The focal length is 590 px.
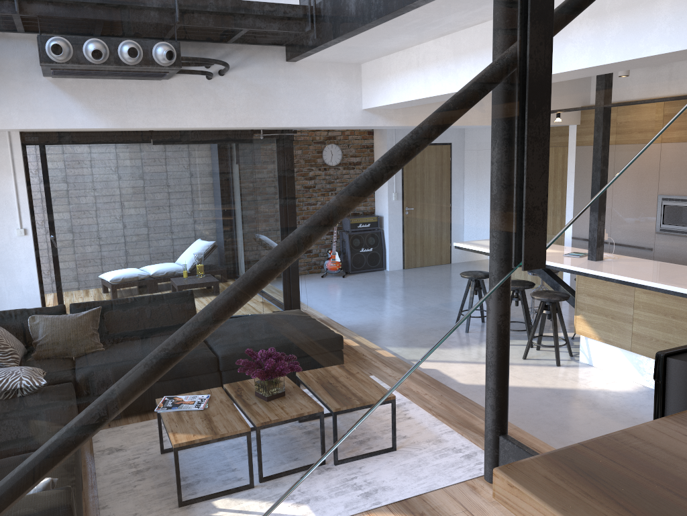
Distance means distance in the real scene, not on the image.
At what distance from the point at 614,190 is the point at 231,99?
24.3 feet

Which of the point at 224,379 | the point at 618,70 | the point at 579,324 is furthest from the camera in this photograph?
the point at 579,324

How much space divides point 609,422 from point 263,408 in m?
4.43

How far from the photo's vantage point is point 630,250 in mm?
6919

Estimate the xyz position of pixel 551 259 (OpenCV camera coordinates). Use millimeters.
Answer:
(2018, -73, 5782)

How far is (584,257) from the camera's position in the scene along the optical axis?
19.2 feet

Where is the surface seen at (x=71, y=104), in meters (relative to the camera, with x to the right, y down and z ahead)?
(-0.18, -0.11, 0.39)

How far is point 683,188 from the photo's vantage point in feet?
20.5

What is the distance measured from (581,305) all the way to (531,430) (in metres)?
1.63

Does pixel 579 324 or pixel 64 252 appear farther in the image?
pixel 579 324

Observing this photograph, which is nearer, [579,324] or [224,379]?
[224,379]

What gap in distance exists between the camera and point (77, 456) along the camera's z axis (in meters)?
0.43

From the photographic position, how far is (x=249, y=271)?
1.51 ft

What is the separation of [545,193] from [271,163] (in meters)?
0.27

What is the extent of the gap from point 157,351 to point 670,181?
7.02 meters

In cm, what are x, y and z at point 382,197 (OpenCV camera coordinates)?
(3, -6, 50)

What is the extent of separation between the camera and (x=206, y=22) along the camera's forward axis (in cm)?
42

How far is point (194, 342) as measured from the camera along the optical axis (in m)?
0.45

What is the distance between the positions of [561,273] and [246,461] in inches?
316

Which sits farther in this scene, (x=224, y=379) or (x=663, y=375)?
(x=663, y=375)

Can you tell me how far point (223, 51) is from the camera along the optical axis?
0.43m

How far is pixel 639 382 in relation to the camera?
16.4ft

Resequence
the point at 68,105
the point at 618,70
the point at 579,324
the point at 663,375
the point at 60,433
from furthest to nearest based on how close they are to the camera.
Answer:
the point at 579,324 → the point at 663,375 → the point at 618,70 → the point at 60,433 → the point at 68,105
